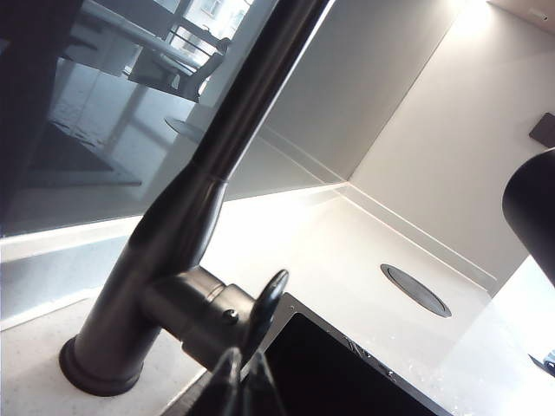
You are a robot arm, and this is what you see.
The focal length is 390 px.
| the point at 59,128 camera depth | 22 centimetres |
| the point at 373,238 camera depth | 105 centimetres |
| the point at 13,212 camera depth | 22 centimetres |
